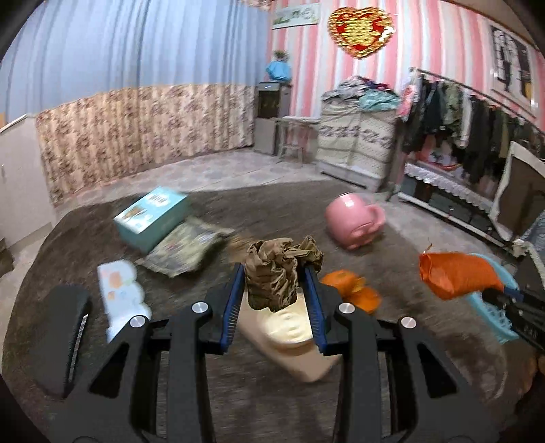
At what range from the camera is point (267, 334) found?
0.179 meters

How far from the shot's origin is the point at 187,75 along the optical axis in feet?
6.124

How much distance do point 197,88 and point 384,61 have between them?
2.199m

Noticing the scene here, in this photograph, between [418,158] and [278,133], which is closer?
[418,158]

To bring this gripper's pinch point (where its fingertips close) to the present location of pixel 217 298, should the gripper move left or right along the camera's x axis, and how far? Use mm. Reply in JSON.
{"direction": "left", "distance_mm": 23}

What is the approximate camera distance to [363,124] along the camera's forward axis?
172.0cm

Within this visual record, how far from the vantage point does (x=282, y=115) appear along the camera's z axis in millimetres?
2567

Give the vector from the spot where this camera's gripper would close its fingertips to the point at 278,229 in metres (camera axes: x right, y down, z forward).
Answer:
(0.010, -0.014, 0.218)

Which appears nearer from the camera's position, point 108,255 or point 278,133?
point 108,255

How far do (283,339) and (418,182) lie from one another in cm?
208.7

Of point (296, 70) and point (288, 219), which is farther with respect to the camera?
point (296, 70)

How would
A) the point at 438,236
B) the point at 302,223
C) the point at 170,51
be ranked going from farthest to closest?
the point at 170,51, the point at 438,236, the point at 302,223

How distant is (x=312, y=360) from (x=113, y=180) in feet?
7.848

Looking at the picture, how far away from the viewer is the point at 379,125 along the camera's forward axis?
1.634 metres

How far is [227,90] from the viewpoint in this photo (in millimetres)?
2332

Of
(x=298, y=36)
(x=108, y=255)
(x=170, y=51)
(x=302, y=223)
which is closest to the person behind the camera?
(x=108, y=255)

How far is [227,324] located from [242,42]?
3.129 meters

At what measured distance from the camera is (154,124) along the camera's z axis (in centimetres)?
189.2

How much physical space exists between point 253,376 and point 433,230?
1.848 metres

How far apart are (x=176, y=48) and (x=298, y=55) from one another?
62.55 inches

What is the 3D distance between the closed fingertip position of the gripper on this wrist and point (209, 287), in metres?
0.143

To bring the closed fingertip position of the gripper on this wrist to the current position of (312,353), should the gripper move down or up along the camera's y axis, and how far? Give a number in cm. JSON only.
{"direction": "down", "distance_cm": 9.9}

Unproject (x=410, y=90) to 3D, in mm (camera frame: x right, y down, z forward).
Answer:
(1204, -1109, 1299)

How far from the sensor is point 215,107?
2.355 metres

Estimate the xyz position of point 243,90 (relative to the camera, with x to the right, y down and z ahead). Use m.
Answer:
(-0.404, -1.716, 2.479)

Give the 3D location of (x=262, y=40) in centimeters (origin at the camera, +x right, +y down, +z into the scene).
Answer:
(-15.1, -257.4, 227.2)

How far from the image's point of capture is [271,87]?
7.818 feet
